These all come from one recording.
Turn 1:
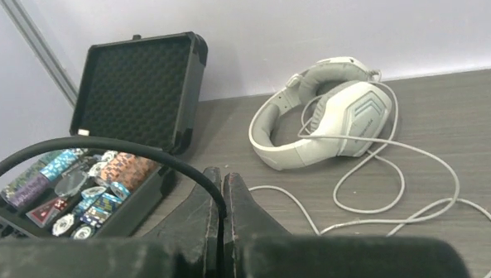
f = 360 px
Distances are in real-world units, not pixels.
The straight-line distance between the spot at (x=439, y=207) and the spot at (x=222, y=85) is 0.51 meters.
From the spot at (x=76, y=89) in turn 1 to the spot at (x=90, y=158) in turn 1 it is 0.38 meters.
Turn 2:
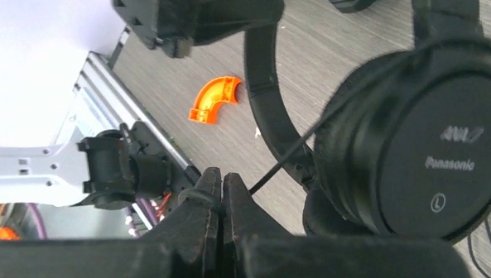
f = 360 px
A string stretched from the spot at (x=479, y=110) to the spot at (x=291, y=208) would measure 0.29 meters.
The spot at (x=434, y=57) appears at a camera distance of 0.12 meters.
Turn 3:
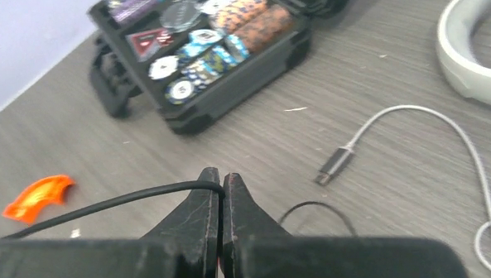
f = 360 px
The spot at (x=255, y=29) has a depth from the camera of 0.42 meters.
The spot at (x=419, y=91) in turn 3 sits 0.39 meters from the camera.
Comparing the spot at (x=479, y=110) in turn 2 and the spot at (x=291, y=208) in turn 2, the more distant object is the spot at (x=291, y=208) in turn 2.
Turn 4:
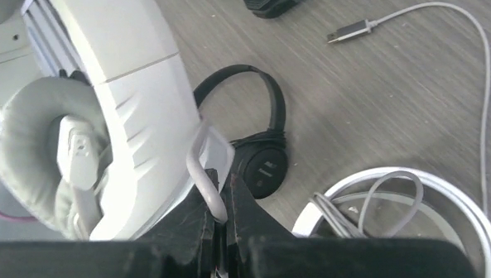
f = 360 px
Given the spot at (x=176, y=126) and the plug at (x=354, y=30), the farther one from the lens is the plug at (x=354, y=30).
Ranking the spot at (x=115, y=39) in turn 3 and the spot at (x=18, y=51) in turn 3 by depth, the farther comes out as the spot at (x=18, y=51) in turn 3.
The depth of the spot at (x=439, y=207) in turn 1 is 0.41 meters.
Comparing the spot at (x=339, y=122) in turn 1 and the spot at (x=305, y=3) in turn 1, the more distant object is the spot at (x=305, y=3) in turn 1.
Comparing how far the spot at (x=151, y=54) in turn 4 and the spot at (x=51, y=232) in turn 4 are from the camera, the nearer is the spot at (x=151, y=54) in turn 4.
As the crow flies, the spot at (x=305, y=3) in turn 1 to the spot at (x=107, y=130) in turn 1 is 0.45 meters.
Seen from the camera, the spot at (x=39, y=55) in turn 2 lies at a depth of 0.62 meters.
